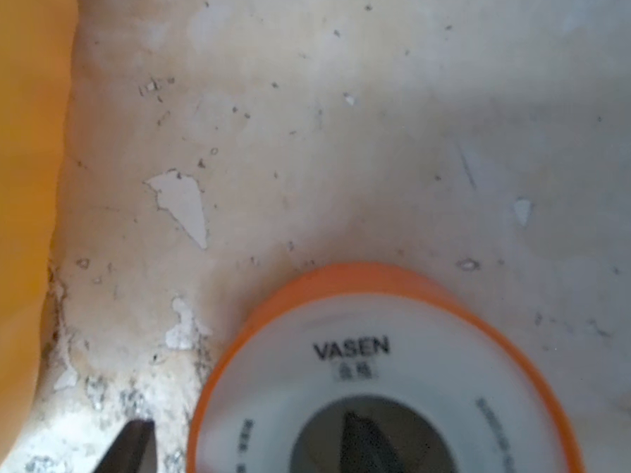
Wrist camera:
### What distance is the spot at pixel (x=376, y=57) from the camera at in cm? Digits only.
10.9

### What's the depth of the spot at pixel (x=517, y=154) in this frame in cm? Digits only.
11.3

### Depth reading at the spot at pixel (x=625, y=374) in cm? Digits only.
12.0

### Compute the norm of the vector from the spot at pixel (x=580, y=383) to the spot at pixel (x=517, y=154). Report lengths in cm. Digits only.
4.9

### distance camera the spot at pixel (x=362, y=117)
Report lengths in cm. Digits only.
11.1

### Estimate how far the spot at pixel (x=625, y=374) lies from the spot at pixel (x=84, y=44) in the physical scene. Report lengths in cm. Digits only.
14.2

